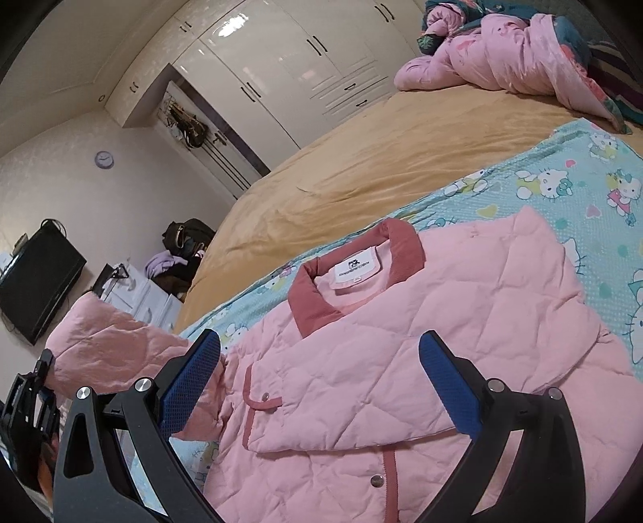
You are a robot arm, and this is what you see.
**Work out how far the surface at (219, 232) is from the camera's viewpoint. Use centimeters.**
About 129.2 cm.

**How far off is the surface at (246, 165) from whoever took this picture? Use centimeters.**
About 268.7 cm.

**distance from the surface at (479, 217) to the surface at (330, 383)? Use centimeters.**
About 32.8 cm.

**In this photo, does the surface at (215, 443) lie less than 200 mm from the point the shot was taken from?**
Nope.

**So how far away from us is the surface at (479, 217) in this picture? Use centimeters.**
About 32.8 cm.

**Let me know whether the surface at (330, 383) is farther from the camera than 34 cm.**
Nope.

